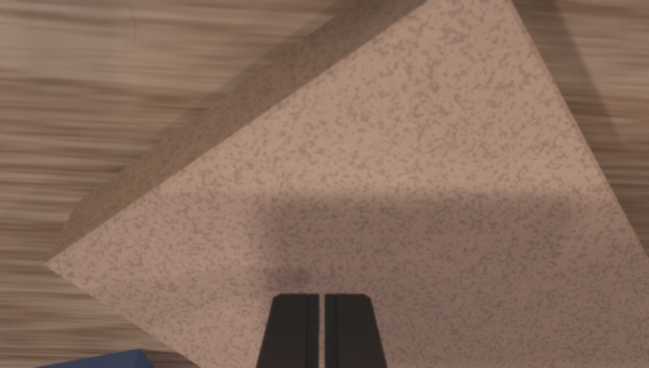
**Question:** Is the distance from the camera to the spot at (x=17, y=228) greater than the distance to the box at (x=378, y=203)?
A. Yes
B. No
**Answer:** A

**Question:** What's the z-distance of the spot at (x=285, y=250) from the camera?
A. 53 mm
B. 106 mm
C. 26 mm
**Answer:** B

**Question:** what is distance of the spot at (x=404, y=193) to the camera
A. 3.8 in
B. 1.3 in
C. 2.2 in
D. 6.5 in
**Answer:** A

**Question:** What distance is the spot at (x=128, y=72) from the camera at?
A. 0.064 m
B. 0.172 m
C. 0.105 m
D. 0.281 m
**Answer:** C

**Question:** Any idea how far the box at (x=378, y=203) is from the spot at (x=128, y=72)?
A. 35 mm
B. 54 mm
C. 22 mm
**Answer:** B

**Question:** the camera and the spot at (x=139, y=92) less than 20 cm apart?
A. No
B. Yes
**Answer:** B

